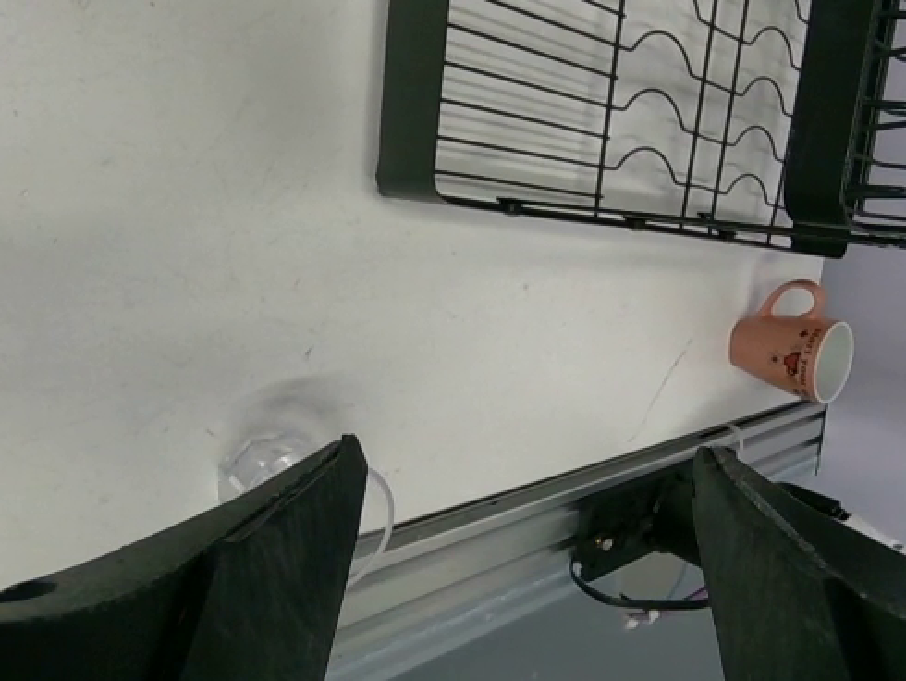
the dish rack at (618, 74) L/R of the jaws = right
the dish rack approach depth from the gripper tips (meters) = 0.340
